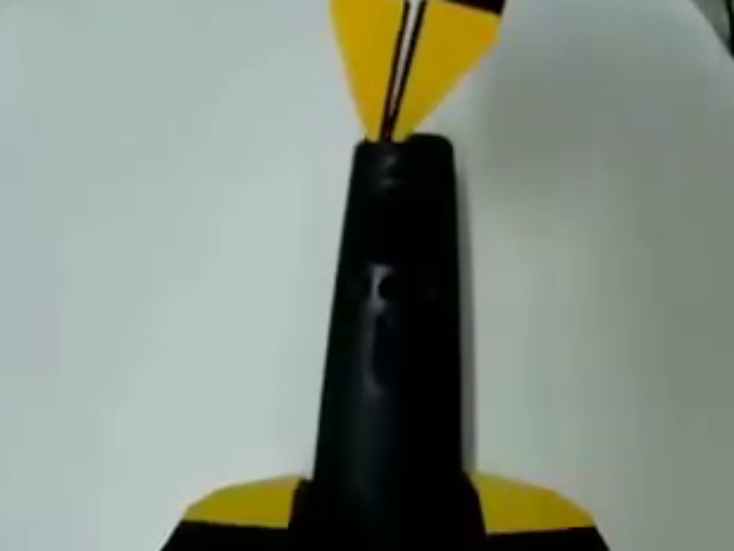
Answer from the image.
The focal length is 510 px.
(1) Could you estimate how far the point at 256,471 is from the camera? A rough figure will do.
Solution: 13cm
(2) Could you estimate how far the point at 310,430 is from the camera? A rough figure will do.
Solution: 14cm
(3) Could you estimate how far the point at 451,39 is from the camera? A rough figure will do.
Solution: 12cm
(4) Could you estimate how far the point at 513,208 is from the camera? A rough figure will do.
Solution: 17cm
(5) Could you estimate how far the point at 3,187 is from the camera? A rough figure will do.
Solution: 20cm
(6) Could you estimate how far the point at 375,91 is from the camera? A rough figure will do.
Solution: 13cm
